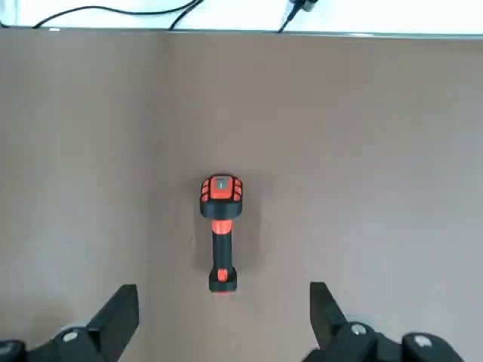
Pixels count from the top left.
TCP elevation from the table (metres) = 0.379
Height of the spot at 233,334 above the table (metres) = 0.000
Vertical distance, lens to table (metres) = 0.532
